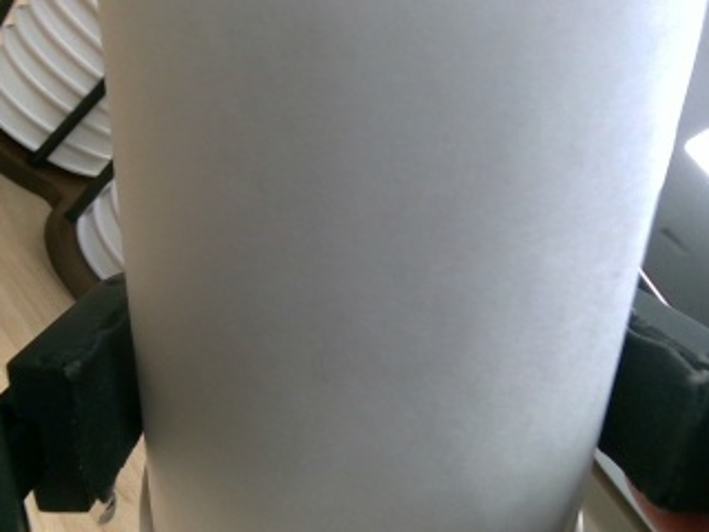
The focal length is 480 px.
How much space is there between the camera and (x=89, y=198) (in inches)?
9.49

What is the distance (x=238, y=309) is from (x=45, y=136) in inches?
10.06

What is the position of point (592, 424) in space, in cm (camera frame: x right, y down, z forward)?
(3.2, 2.1, 6.7)

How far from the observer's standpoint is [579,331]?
0.189 feet

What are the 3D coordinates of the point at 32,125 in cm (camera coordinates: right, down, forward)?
(-17.0, -7.4, 24.0)

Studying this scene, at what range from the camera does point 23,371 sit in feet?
0.19

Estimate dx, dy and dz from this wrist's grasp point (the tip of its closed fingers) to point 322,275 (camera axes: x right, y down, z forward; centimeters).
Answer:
(-0.3, -0.6, -6.4)

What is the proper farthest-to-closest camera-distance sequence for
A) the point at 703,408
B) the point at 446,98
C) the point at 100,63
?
the point at 100,63 → the point at 703,408 → the point at 446,98

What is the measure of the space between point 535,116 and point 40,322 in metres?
0.23

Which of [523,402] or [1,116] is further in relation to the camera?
[1,116]

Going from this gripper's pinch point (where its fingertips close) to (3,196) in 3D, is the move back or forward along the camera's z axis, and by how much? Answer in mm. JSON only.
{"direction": "forward", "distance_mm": 118}

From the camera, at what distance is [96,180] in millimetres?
239

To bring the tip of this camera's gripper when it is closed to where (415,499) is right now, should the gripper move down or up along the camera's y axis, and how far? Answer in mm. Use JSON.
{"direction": "down", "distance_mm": 21}

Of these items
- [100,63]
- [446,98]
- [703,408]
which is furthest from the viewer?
[100,63]

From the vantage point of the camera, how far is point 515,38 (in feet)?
0.14

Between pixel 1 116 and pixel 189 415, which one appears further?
pixel 1 116

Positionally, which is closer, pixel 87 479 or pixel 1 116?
pixel 87 479

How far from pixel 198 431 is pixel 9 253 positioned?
0.21 m

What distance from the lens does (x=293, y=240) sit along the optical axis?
48 millimetres

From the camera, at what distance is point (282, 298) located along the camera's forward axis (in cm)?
5.0

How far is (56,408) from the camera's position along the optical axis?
0.06m

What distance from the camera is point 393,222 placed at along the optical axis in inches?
1.84

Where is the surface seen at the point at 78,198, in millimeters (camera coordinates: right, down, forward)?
(-145, -35, 241)

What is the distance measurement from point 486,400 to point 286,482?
0.03 meters

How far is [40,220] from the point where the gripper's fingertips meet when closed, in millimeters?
214

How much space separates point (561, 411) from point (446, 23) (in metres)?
0.05

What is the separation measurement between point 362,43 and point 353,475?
0.05m
